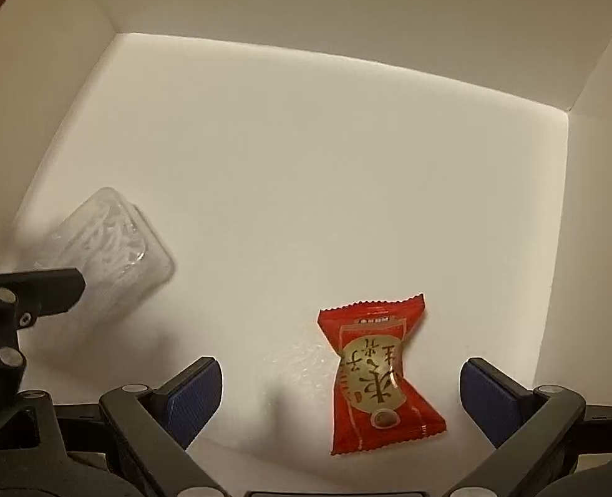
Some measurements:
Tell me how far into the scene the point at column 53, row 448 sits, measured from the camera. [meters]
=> 0.065 meters or so.
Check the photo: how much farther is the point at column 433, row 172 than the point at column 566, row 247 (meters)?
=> Around 0.038 meters, I think.
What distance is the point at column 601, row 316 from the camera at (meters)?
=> Depth: 0.153 meters.
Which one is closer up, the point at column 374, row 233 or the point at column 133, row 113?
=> The point at column 374, row 233 is nearer.
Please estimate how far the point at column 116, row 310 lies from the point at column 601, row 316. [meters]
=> About 0.239 meters, straight-line.
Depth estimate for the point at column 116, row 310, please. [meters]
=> I'd estimate 0.246 meters.
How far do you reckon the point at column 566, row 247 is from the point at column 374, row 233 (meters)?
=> It comes to 0.104 meters.
